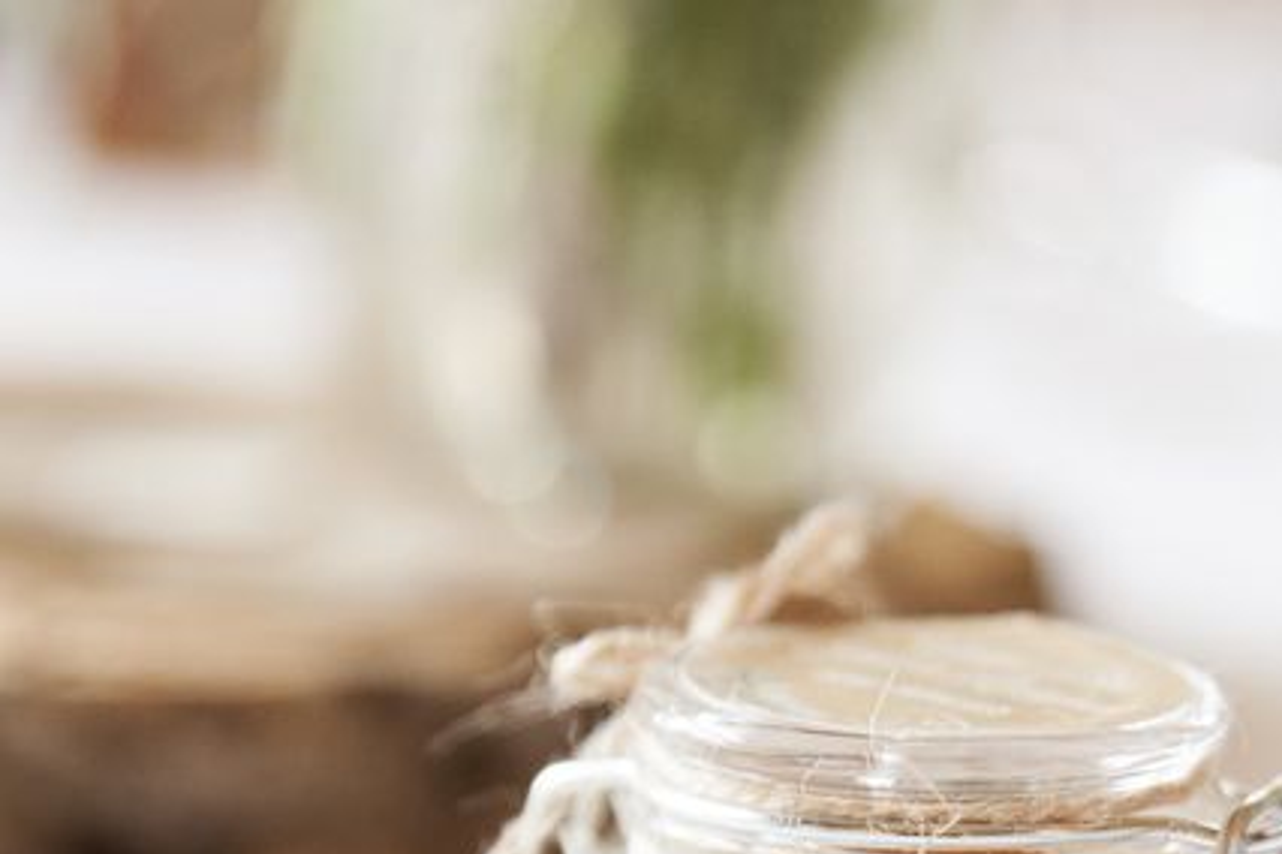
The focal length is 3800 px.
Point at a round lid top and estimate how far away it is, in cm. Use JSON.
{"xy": [934, 723], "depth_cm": 30.7}
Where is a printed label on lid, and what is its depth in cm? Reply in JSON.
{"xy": [946, 681], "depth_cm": 32.0}
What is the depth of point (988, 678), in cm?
32.1
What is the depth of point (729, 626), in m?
0.339
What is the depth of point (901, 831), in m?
0.301
